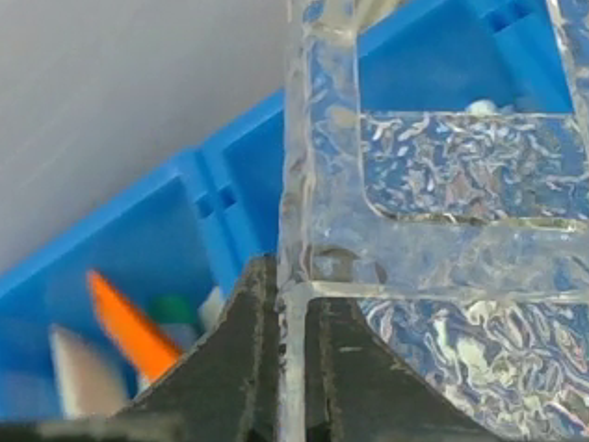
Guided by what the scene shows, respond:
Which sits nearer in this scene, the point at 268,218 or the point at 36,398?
the point at 268,218

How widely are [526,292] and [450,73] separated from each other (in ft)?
0.923

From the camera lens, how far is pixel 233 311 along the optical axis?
0.371 feet

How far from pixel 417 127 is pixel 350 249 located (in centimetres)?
3.4

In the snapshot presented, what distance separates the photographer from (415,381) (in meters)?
0.089

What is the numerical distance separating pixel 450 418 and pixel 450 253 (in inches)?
1.97

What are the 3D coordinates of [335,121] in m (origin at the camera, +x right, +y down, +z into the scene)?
(0.007, -0.017, 0.133)

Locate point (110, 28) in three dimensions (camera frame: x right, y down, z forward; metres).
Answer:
(-0.101, -0.106, 0.439)

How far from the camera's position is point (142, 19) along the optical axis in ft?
1.489

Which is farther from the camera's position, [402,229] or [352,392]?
[402,229]

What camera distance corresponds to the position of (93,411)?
0.417 metres

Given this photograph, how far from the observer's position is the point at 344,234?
12.5cm

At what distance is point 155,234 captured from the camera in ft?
1.345

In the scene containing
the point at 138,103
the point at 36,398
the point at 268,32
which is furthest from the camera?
the point at 268,32

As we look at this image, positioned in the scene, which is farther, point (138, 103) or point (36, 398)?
point (138, 103)

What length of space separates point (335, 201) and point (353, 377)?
1.70 inches

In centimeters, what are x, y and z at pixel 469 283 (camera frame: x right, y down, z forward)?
(2.7, 0.9, 12.2)

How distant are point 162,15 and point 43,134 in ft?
0.329

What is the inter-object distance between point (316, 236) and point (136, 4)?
0.359 meters

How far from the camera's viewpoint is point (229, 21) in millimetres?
508

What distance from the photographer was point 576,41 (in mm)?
148

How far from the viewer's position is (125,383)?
445mm

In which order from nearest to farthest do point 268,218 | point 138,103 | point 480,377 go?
point 480,377 → point 268,218 → point 138,103
